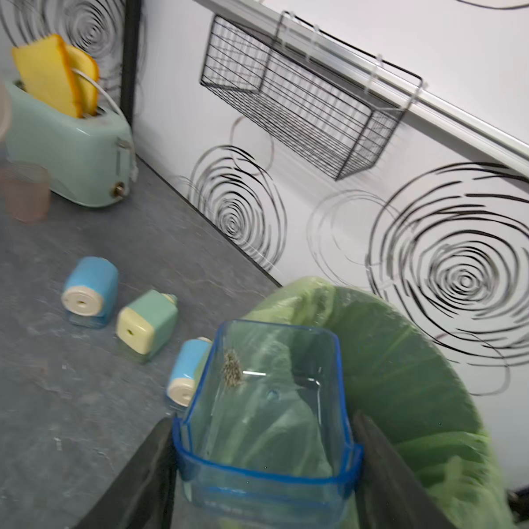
- lateral correction for the green bin liner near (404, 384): right
- jaw tips to the green bin liner forward along the tool axis (inches): 7
